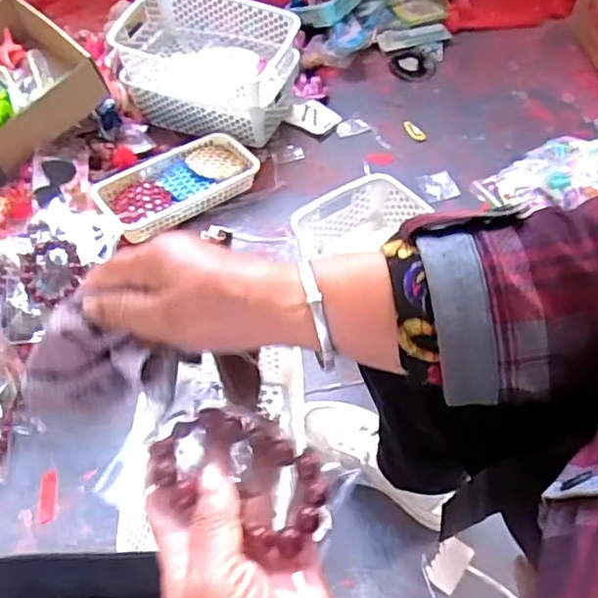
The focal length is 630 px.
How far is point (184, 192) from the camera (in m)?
1.046
